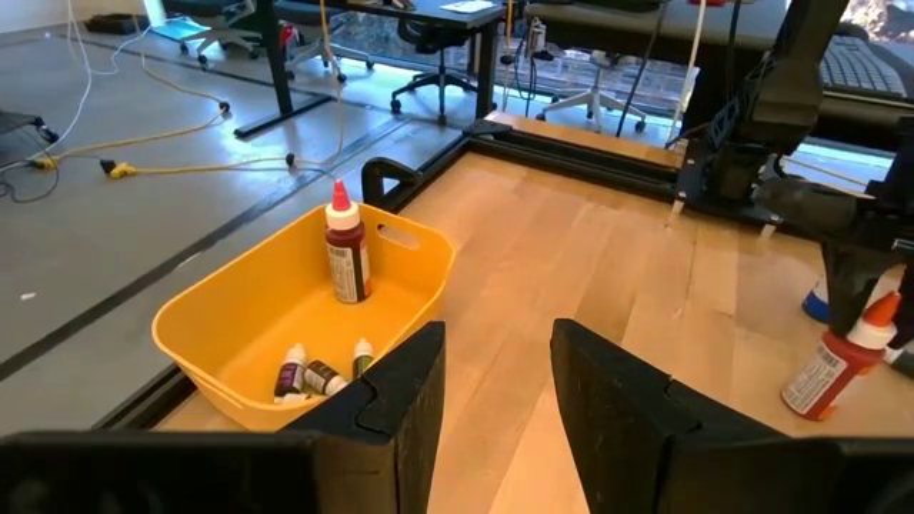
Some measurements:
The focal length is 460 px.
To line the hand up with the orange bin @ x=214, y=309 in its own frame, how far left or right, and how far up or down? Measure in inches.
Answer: Left 7.8 inches; down 3.9 inches.
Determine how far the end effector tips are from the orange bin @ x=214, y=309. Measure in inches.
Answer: 12.3 inches.
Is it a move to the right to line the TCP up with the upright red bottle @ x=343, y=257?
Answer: No.
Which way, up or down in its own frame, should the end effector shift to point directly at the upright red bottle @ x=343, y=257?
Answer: Down.
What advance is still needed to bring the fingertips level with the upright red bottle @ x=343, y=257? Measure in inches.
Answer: 11.3 inches.
